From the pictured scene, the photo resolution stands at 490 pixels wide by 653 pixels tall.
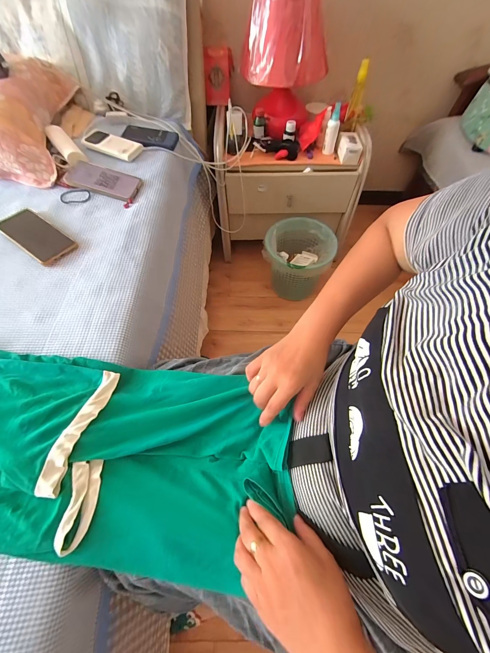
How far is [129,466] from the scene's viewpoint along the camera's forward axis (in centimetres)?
37.8

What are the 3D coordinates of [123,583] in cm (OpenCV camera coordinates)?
(-15.4, 32.9, 34.8)

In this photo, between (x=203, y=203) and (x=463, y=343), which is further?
(x=203, y=203)

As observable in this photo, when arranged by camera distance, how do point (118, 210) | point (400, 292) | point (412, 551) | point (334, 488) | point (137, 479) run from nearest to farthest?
point (412, 551)
point (400, 292)
point (334, 488)
point (137, 479)
point (118, 210)

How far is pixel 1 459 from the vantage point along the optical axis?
0.348m

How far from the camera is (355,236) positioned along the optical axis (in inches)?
52.37

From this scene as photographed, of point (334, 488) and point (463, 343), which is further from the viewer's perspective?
point (334, 488)

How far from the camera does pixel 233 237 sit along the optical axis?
112.8 centimetres

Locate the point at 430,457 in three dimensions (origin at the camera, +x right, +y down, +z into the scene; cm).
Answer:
(13.7, 9.6, 19.3)

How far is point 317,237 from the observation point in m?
1.007

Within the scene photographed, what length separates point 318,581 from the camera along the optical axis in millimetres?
248

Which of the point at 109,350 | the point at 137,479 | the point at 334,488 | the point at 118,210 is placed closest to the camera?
the point at 334,488

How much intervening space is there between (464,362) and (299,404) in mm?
215

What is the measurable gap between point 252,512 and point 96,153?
2.898ft

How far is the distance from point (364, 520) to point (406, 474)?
6.2cm

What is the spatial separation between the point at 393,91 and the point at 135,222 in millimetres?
1106

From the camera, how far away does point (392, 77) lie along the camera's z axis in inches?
37.81

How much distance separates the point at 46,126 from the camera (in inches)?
28.63

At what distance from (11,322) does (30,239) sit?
189 millimetres

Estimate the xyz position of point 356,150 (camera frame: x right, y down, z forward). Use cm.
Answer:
(35.5, -55.5, 83.6)

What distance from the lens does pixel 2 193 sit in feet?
2.077

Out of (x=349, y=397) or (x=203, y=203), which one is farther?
(x=203, y=203)

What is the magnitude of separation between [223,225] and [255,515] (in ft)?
3.069
